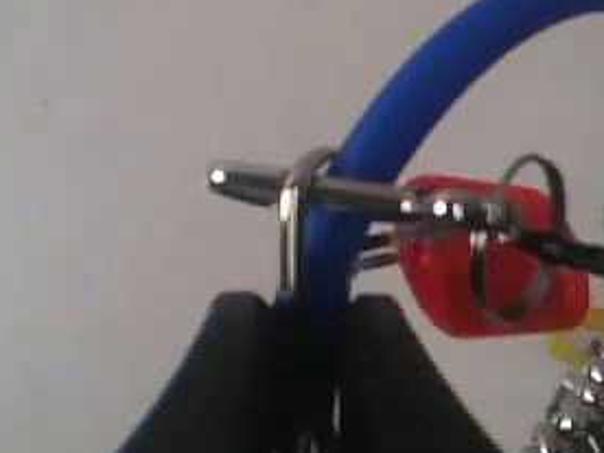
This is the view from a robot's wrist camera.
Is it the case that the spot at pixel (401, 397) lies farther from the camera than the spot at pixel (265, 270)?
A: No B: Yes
A
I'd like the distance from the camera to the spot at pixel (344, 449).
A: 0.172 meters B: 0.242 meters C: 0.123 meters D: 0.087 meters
D
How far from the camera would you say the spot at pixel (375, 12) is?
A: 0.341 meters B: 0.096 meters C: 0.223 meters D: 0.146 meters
A
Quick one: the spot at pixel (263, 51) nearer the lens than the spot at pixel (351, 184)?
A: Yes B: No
B
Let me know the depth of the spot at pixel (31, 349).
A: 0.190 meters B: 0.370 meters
B
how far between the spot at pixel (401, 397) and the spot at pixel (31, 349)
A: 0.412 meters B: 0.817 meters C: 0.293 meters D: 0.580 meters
C
